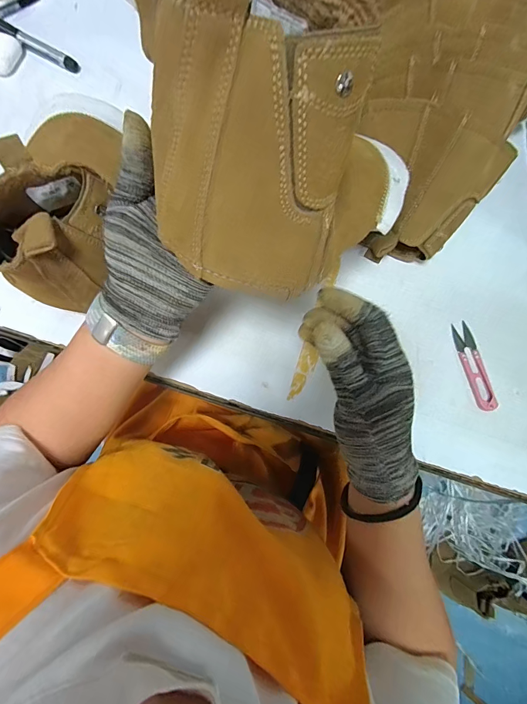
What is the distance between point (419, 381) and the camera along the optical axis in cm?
42.2

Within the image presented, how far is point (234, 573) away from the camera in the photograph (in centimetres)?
24.3

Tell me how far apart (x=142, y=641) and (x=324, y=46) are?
0.912 feet

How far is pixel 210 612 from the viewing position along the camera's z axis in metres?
0.21

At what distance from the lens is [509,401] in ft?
1.35

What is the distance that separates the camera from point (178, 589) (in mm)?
210

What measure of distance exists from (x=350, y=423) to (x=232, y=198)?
168 mm

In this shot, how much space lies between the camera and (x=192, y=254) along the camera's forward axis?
0.725ft

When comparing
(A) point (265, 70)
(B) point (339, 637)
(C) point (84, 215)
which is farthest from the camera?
(C) point (84, 215)

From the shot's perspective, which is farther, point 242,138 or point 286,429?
point 286,429

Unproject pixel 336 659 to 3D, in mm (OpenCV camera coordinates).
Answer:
(44, 184, 221)

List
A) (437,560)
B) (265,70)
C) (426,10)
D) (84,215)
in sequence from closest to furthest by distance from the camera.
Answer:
1. (265,70)
2. (84,215)
3. (426,10)
4. (437,560)

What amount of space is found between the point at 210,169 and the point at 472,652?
146.9 centimetres

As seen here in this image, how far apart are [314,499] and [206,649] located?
13.59 inches

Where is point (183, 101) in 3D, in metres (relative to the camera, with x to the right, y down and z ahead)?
(-0.037, -0.117, 0.172)

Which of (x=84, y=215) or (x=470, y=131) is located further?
(x=470, y=131)

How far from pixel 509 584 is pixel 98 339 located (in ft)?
3.93

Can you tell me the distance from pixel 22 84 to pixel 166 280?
0.46m

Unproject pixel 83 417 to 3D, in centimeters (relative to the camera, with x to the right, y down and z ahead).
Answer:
(-15.3, 5.5, 30.8)

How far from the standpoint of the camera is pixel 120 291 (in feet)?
0.85

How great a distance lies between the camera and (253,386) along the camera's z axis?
16.06 inches

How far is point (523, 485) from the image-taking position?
1.315 ft

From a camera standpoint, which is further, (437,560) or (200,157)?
(437,560)
